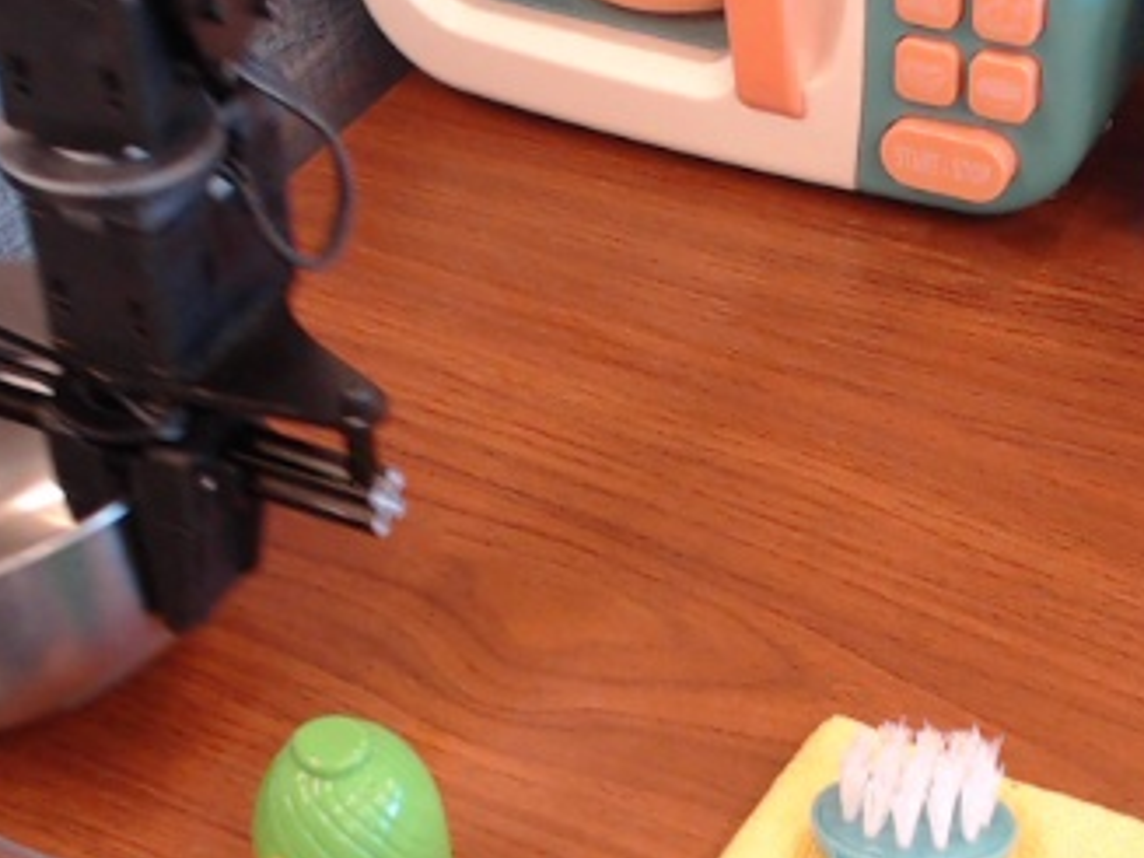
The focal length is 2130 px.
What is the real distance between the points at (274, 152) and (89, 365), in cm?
5.5
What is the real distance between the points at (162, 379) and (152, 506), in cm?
3.1
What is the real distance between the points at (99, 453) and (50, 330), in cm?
2.8
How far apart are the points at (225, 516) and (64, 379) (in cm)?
4.1
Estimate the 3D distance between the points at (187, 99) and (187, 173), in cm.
1.5
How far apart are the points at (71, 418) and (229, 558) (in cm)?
4.8
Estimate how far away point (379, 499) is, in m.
0.42
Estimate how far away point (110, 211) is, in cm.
37.5
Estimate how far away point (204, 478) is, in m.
0.42
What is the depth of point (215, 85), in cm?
37.7
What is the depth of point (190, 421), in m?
0.42
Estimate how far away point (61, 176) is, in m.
0.37
